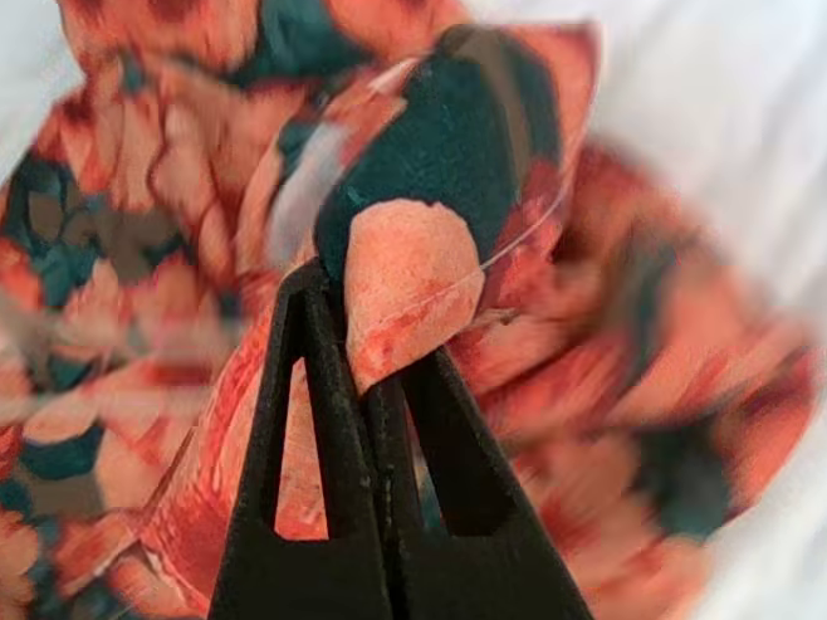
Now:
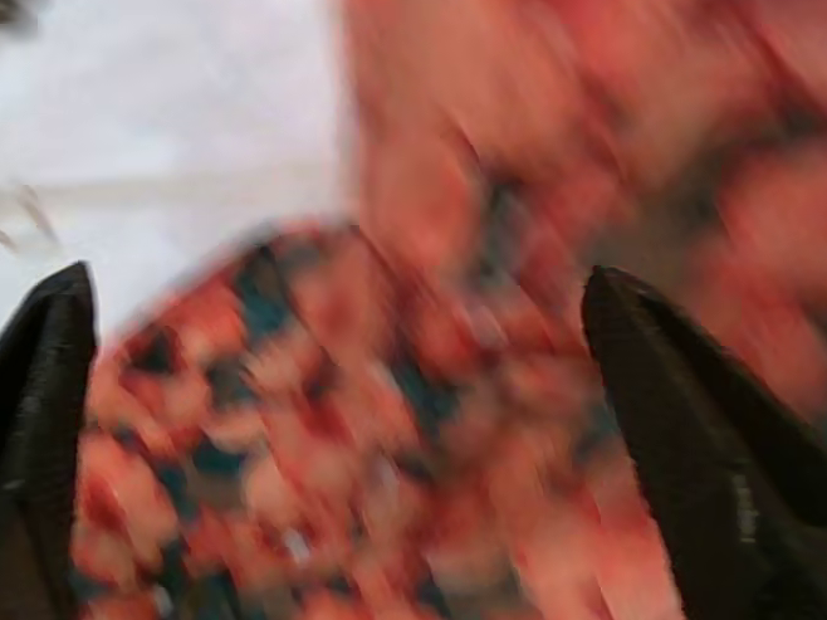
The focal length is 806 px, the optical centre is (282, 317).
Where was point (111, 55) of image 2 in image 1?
out of view
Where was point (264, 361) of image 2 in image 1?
[79, 318]
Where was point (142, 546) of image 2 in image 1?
[14, 578]
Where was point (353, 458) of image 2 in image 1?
[204, 402]
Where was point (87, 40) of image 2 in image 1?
out of view
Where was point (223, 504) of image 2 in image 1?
[82, 504]
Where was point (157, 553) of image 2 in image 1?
[33, 581]
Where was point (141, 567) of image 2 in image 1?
[23, 602]
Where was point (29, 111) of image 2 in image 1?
out of view
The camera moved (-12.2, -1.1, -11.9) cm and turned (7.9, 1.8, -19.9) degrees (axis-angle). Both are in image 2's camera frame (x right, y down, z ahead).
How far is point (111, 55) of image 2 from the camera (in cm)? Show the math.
In image 1: out of view, so can't triangulate
Estimated depth: about 67.9 cm
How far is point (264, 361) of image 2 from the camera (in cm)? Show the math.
In image 1: (79, 318)
Lens distortion: small
Corrected for the turn = (79, 318) rotated by (-7.9, -1.8, 19.9) degrees = (44, 353)
Disparity in x = 44 - 264 = -220 px
Pixels from centre = 44 - 282 = -238 px
Depth = (focal length * move right - pixels from centre * move ahead) / disparity = (806 * (-12.2) - (-238) * (-11.9)) / (-220) = (-9833.2 - 2832.2) / (-220) = -12665.4 / (-220) = 57.6 cm
